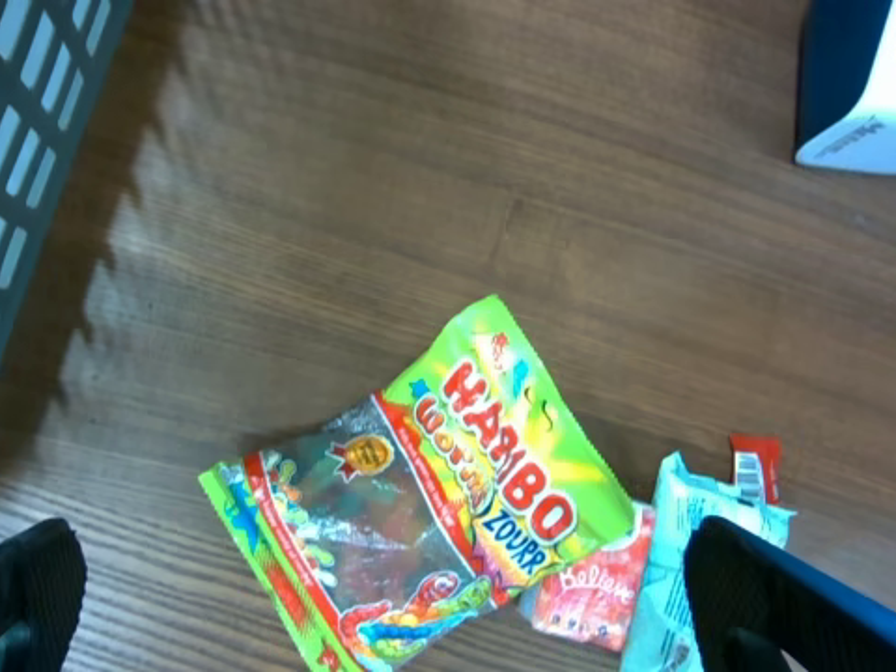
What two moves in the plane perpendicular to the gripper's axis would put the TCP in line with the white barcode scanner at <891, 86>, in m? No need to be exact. Move the gripper 0.25 m to the right and 0.05 m up.
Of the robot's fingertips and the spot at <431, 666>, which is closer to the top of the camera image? The robot's fingertips are nearer the top of the camera image than the spot at <431, 666>.
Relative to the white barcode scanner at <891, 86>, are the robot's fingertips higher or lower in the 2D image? The robot's fingertips are lower in the 2D image.
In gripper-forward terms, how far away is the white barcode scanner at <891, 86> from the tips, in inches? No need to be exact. Close to 10 in.
